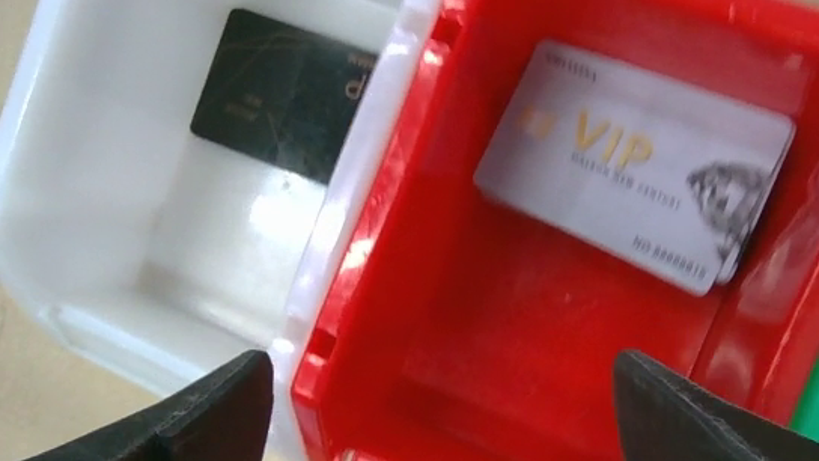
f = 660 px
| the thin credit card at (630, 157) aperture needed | 5.9 cm |
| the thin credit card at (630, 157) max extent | 8.8 cm |
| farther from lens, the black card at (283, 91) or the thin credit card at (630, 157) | the black card |
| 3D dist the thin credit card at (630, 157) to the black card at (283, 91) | 13.9 cm |
